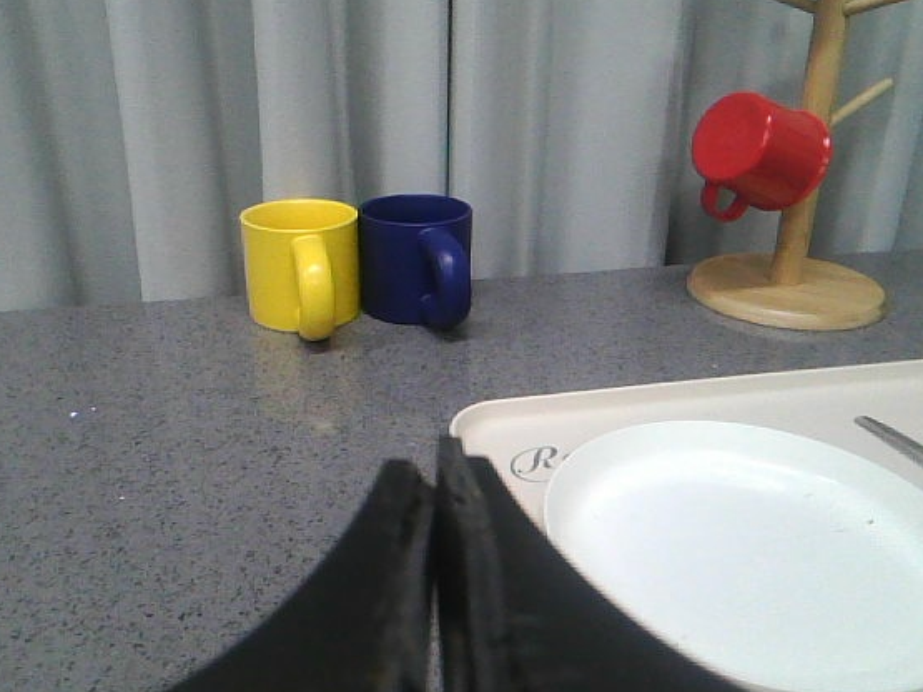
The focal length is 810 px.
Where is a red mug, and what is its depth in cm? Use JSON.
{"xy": [760, 150], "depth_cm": 55.3}
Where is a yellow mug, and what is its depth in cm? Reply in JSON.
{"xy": [300, 242], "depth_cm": 57.9}
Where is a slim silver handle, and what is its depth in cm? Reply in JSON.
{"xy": [913, 449], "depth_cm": 45.5}
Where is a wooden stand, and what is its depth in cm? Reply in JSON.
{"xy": [787, 288], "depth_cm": 66.0}
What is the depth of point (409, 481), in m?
0.108
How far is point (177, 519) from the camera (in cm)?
40.6
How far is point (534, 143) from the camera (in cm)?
69.0
